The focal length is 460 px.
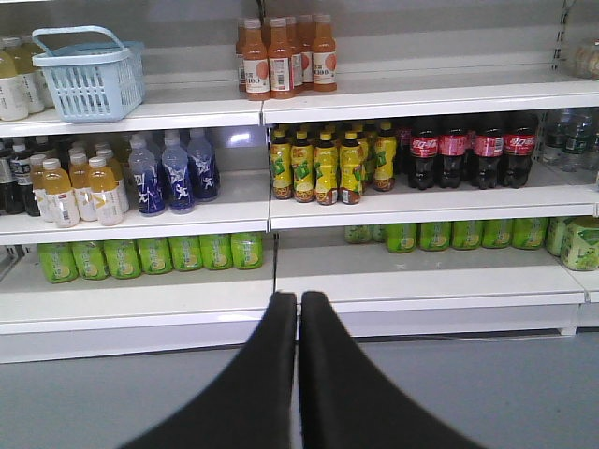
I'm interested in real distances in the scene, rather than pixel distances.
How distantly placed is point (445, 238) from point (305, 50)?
28.95 inches

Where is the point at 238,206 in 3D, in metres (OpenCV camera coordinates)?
(-0.171, -0.008, 1.347)

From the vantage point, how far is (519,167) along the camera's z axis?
1319 millimetres

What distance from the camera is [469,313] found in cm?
134.6

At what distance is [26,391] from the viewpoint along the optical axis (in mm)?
1273

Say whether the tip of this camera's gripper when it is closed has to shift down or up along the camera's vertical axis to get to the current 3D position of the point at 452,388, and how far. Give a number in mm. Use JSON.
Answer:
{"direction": "down", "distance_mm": 440}

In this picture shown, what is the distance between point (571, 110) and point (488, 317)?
685 millimetres

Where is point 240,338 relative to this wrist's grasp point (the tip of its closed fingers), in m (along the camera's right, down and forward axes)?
(-0.168, 0.353, 1.250)

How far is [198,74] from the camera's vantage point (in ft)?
4.683

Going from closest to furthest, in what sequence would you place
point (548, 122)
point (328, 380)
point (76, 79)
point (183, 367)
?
point (328, 380) → point (76, 79) → point (183, 367) → point (548, 122)

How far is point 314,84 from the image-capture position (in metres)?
1.320

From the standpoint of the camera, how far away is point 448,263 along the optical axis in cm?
146.7

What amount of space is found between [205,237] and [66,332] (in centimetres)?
46.9

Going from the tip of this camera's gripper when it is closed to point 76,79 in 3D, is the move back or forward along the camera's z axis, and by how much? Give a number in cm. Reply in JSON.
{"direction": "forward", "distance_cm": 92.3}

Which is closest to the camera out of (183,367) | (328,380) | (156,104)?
(328,380)

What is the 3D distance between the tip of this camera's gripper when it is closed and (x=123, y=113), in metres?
1.096

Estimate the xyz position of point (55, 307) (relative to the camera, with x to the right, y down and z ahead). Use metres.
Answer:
(-0.702, 0.287, 1.359)

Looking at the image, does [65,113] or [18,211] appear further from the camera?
[18,211]

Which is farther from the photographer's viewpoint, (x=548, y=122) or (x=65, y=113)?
(x=548, y=122)

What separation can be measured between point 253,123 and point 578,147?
101.4 cm

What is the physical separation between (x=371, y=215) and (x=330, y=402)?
1199 millimetres

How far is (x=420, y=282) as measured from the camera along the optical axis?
4.547ft

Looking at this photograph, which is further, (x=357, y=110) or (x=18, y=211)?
(x=18, y=211)

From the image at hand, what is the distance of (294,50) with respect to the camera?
123.3cm

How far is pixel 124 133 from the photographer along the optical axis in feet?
4.414

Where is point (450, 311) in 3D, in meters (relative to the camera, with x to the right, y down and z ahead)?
(0.444, 0.296, 1.342)

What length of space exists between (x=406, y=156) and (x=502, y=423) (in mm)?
759
